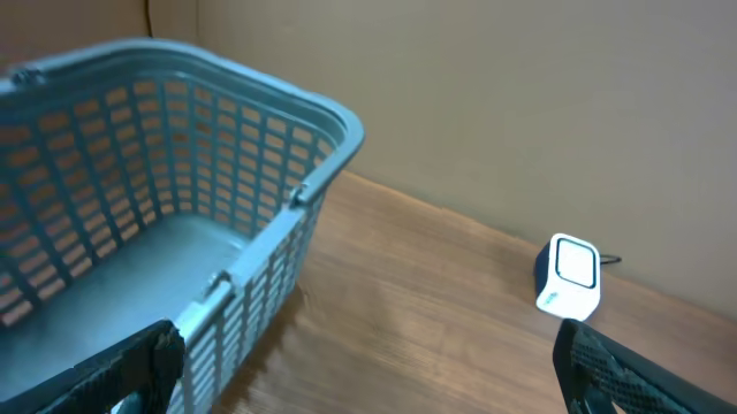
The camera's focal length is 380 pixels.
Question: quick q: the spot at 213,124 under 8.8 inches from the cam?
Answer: Nope

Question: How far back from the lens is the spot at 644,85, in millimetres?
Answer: Depth: 563 millimetres.

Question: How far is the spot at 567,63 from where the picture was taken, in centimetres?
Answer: It's about 57.8 centimetres away.

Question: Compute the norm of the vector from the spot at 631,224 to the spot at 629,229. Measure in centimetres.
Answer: My estimate is 1.1 centimetres.

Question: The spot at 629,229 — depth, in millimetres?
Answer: I'd estimate 707 millimetres.

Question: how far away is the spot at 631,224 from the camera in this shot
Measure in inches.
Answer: About 27.6 inches.

